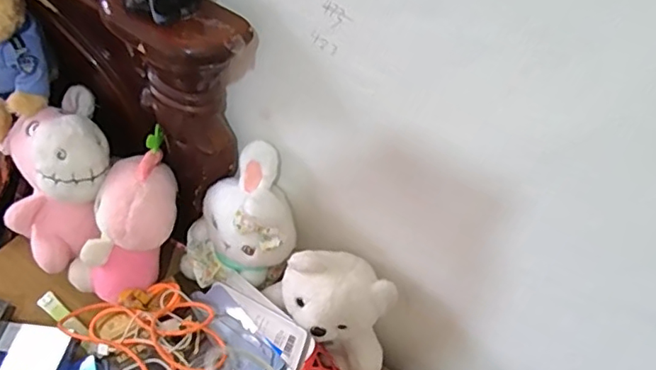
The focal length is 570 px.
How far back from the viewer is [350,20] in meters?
0.536

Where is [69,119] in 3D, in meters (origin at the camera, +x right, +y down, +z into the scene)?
(-0.329, -0.083, 0.696)

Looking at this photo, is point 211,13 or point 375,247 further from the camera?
point 375,247

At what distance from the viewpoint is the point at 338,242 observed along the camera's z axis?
29.55 inches

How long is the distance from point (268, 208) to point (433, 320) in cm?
26.9

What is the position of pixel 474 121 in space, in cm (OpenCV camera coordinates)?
(12.5, -5.3, 52.9)

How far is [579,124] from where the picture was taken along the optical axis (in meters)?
0.467

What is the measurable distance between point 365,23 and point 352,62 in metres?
0.045

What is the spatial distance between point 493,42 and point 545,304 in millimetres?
302

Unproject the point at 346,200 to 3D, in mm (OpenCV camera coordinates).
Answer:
(20, 21, 705)

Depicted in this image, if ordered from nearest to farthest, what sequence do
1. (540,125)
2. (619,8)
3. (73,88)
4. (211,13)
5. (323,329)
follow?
(619,8) < (540,125) < (211,13) < (323,329) < (73,88)

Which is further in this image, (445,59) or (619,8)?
(445,59)

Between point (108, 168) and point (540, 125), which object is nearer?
point (540, 125)

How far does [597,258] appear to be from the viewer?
1.825 ft

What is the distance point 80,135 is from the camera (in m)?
0.685

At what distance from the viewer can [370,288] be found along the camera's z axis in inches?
26.24

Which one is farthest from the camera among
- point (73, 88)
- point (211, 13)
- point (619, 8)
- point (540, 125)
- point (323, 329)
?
point (73, 88)

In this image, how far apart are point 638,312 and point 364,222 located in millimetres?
294

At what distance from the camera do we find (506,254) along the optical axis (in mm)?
607

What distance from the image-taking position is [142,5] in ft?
1.776

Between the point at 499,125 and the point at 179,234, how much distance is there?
19.23 inches

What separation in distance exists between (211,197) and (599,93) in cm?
45.0

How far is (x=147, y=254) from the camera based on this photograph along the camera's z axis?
0.749 m
